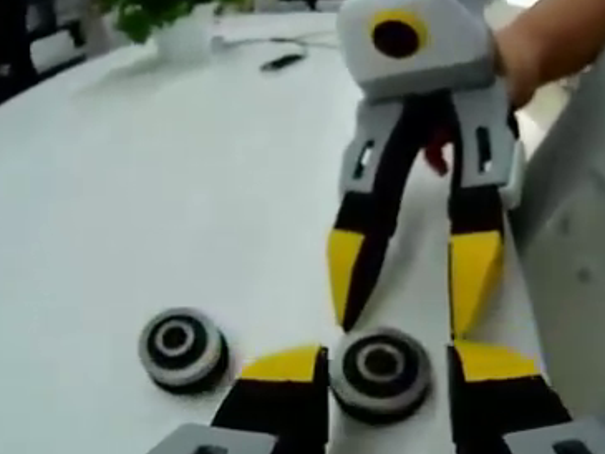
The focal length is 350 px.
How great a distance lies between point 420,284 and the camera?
0.191 m

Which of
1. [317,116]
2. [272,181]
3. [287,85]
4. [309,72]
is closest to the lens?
[272,181]

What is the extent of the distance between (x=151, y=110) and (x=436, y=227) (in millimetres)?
424

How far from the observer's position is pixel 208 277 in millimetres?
207

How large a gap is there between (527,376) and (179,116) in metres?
0.452

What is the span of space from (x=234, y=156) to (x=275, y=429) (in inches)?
11.15

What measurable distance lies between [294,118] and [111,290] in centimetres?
28.0

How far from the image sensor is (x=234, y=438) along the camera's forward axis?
67mm

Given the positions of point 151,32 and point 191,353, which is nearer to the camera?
point 191,353

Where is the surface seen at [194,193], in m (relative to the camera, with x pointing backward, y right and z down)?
(-0.281, -0.090, -0.026)

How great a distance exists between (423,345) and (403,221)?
0.327 feet

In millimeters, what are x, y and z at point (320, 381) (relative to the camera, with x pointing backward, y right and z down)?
(-96, 3, 45)

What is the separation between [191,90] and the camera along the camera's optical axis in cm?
51.9

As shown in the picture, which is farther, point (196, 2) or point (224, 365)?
point (196, 2)

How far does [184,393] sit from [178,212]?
5.77 inches

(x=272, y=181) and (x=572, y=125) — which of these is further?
(x=272, y=181)

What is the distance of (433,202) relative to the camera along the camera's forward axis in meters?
0.251

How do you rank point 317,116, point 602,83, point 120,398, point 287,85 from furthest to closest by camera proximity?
1. point 287,85
2. point 317,116
3. point 602,83
4. point 120,398

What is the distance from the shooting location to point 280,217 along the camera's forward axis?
0.816 ft

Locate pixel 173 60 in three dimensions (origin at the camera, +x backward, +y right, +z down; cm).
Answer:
(-69.6, -31.1, -35.6)

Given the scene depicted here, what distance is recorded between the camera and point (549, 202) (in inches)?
8.48

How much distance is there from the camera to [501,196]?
138 millimetres

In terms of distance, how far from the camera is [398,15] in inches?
5.24
